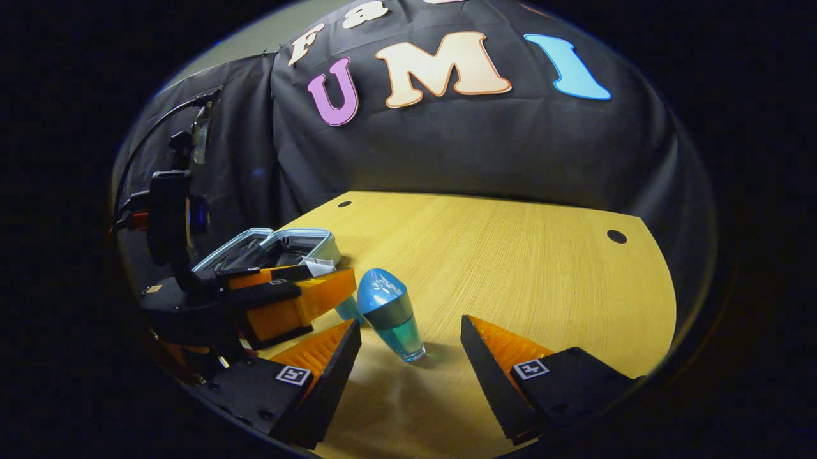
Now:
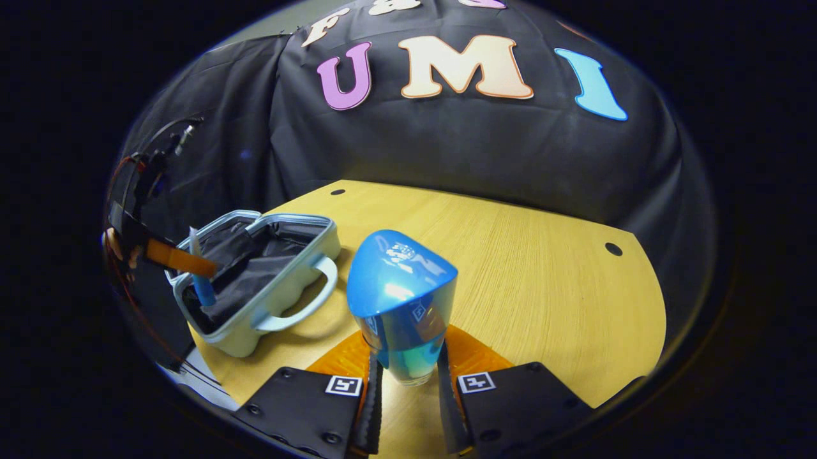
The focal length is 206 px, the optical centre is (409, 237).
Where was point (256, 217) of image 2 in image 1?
[269, 233]
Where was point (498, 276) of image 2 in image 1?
[483, 274]
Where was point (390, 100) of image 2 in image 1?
[378, 111]
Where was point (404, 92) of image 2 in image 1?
[389, 102]
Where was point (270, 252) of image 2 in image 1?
[282, 263]
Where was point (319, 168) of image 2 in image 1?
[327, 182]
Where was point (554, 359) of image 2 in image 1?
hidden
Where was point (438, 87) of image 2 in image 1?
[419, 93]
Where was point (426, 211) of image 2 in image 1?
[423, 215]
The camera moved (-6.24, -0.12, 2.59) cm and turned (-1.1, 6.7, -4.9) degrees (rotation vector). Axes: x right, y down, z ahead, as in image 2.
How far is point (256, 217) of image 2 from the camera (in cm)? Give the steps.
Same point in image 1: (269, 233)
Lens distortion: too large to triangulate
Estimated depth ≈ 40.3 cm
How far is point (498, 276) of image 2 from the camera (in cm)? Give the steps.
Same point in image 1: (483, 274)
Lens distortion: too large to triangulate
Estimated depth ≈ 29.4 cm
